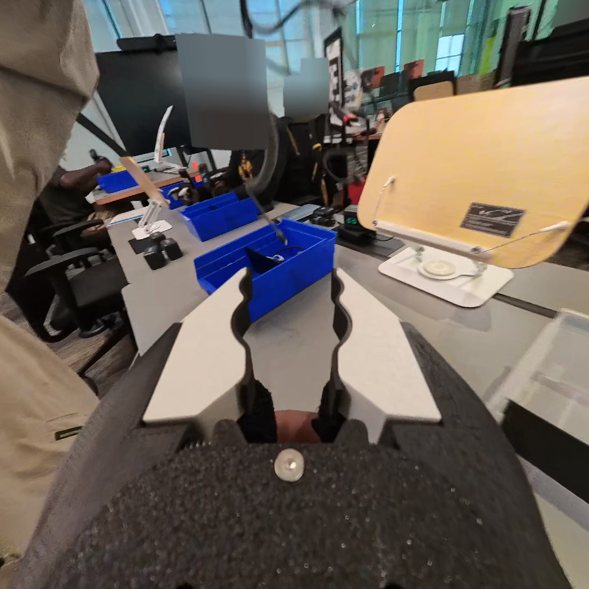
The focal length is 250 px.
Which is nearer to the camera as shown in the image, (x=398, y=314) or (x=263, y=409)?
(x=263, y=409)

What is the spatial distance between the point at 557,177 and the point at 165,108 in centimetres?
401.6

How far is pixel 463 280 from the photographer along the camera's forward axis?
20.23 inches

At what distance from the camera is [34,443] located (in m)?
0.304

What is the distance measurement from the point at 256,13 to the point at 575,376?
6496 mm

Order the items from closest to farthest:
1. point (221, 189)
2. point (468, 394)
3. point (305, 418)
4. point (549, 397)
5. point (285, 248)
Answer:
point (468, 394), point (305, 418), point (549, 397), point (285, 248), point (221, 189)

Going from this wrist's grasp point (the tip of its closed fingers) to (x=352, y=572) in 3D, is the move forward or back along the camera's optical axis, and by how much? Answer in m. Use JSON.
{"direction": "back", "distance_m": 0.115}

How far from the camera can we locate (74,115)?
0.290 metres

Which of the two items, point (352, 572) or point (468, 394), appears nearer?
point (352, 572)

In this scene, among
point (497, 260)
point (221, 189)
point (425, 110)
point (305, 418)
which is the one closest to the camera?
point (305, 418)

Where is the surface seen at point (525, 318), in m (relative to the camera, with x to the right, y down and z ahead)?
(0.389, 0.041, 0.417)

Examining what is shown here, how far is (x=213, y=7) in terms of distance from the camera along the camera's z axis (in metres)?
3.981

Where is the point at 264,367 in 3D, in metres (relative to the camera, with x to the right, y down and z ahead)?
(-0.052, 0.128, 0.432)

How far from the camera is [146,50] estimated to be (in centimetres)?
282.9

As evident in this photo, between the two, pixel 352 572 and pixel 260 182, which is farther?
pixel 260 182

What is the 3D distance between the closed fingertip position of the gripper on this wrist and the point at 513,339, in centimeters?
42.8

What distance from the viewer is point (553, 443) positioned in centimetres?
23.2

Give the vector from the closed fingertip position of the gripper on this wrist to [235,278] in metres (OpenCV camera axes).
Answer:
(-0.027, 0.007, -0.034)

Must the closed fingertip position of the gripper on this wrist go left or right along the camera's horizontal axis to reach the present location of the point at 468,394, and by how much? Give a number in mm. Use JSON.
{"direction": "right", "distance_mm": 48}

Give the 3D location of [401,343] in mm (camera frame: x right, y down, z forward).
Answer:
(36, 16, 83)

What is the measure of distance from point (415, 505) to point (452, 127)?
0.544 metres

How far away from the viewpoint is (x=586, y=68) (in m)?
1.056

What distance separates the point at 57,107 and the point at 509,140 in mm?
576

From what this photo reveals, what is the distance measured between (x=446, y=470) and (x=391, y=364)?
0.093 ft

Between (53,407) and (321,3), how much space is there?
716.8 centimetres

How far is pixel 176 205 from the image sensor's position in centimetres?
155.7

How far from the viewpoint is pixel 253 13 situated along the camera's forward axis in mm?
4295
